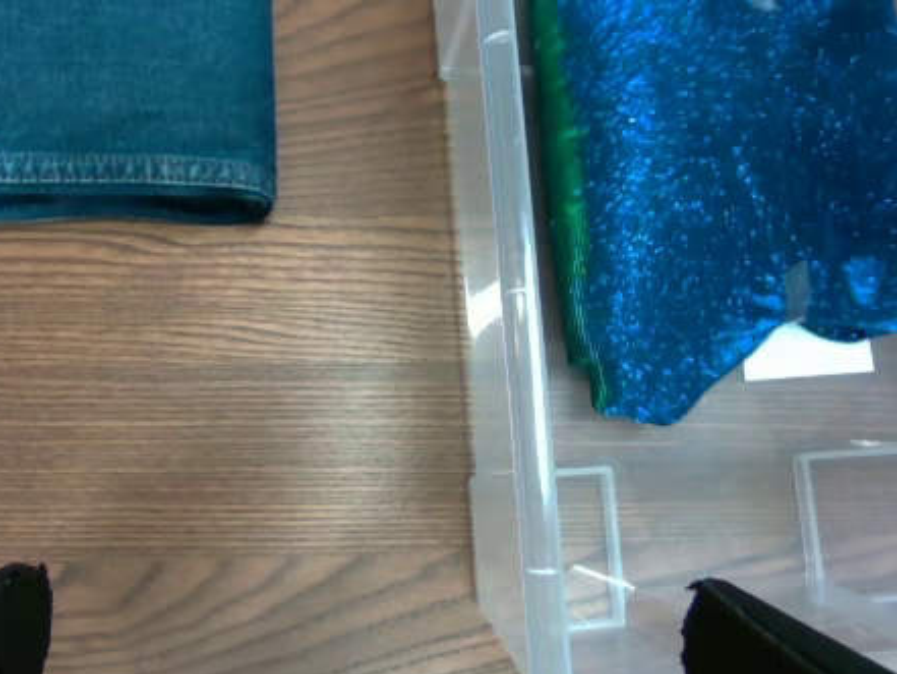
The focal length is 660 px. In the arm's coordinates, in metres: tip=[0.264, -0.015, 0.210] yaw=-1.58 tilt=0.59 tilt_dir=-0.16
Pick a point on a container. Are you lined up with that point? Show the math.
Container: pixel (820, 491)
Going straight down, the gripper lands at: (314, 498)
Gap right in the image: about 0.260 m
Gap up in the image: about 0.003 m
Image right, in the arm's axes = (cos(yaw), sin(yaw)) = (cos(-1.58), sin(-1.58)) = (-0.009, -1.000)
Image up, in the arm's axes = (-sin(yaw), cos(yaw)) = (1.000, -0.009)
Move = gap right * image right + gap up * image up = 0.260 * (-0.009, -1.000) + 0.003 * (1.000, -0.009) = (0.001, -0.260) m
Target = tip + move = (0.264, -0.015) + (0.001, -0.260) = (0.265, -0.275) m
Distance to move = sqrt(0.001^2 + (-0.260)^2) = 0.260 m
Lined up (within 0.02 m)? 0.260 >= 0.02, so no
